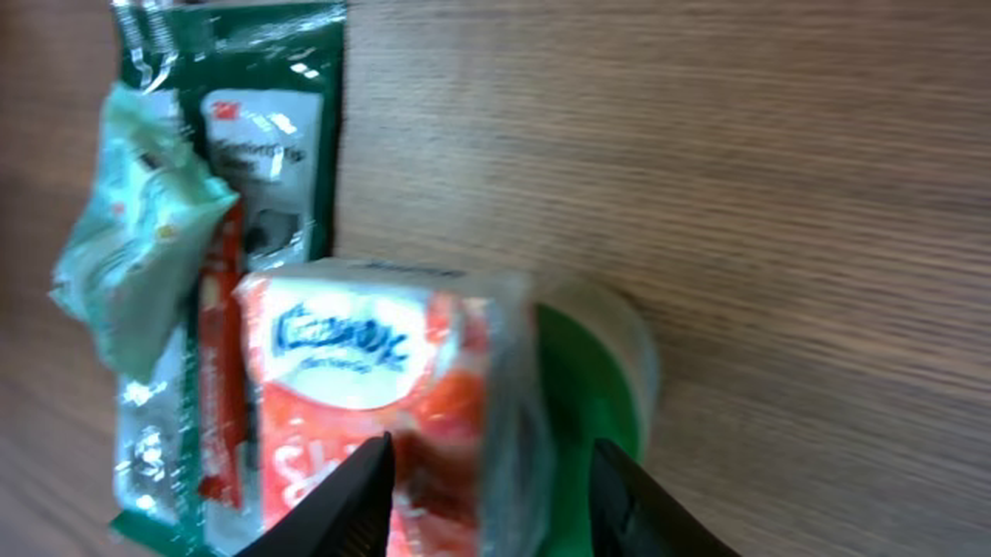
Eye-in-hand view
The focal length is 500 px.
Input: Tell me: right or left, which way does the pale green pouch have to move to be centred across the width of the photo?
Output: right
Input: With the gripper camera fixed, should the green packet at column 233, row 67 be shifted right or left to centre it horizontally?
Output: right
Input: Starting at the pale green pouch in the picture, would you move down or up to reach the green packet?
Output: up
